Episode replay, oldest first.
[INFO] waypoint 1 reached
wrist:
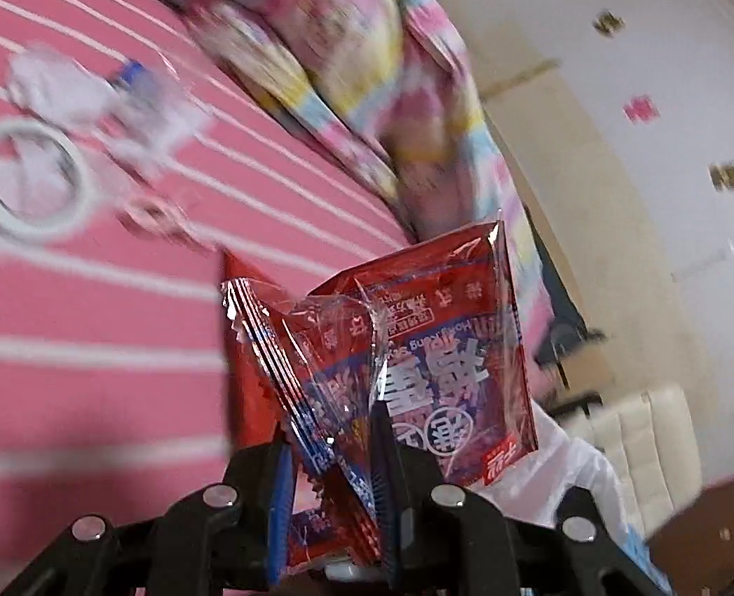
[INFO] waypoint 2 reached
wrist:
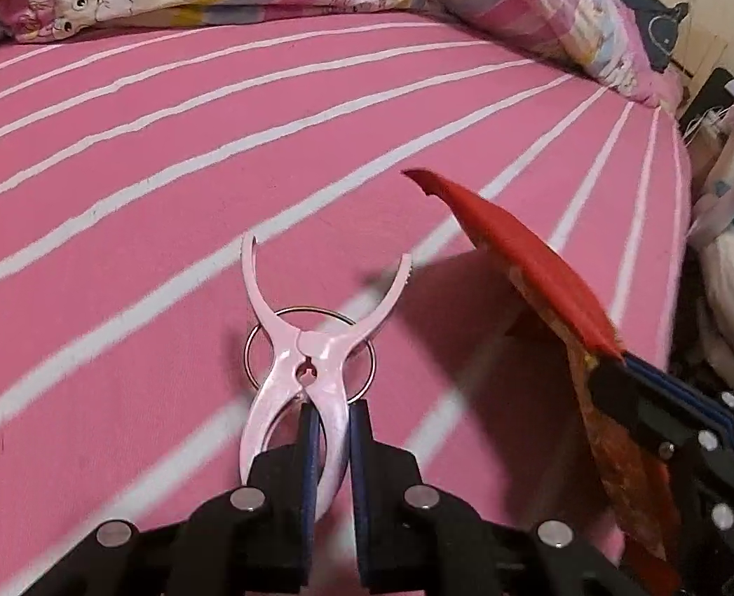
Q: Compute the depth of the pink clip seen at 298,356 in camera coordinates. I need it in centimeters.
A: 12.3cm
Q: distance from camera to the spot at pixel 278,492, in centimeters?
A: 8.1cm
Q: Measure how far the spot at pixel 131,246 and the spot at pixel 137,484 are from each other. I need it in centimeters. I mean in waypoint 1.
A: 17.9cm
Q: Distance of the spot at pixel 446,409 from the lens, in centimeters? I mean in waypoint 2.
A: 19.4cm
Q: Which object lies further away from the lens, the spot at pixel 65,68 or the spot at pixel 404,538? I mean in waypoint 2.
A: the spot at pixel 65,68
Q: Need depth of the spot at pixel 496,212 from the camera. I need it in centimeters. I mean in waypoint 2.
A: 16.4cm
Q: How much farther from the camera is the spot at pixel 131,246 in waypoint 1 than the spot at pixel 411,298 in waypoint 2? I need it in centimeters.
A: 7.0cm
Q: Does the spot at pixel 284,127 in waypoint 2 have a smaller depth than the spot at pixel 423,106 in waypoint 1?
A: yes
